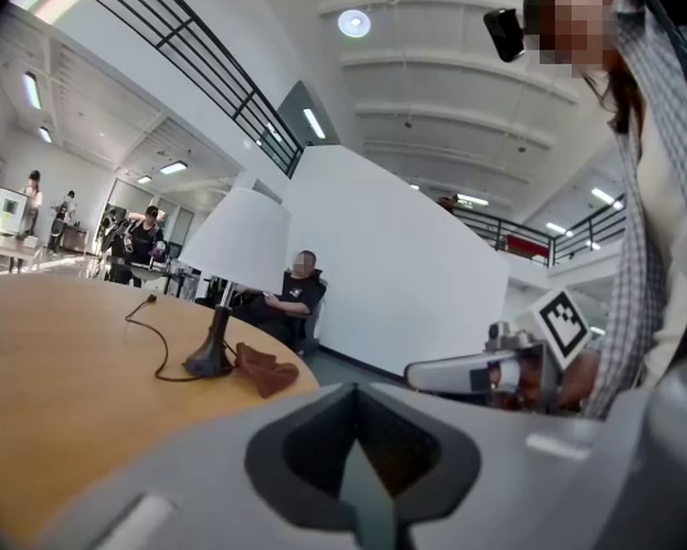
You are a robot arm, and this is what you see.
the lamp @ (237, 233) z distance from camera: 0.29m
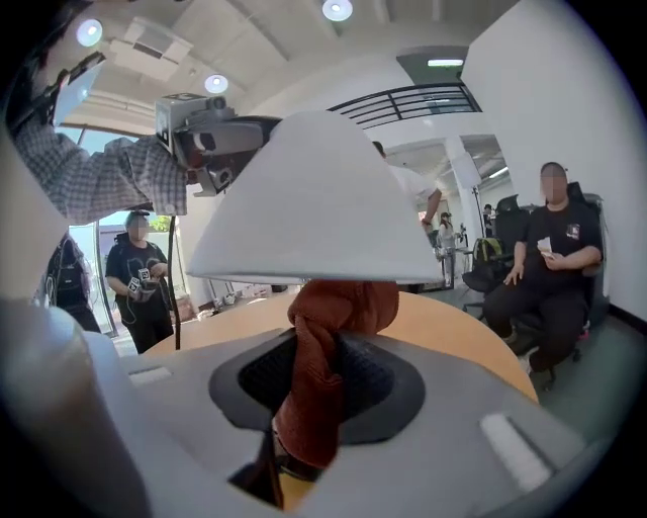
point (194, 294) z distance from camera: 2.79m
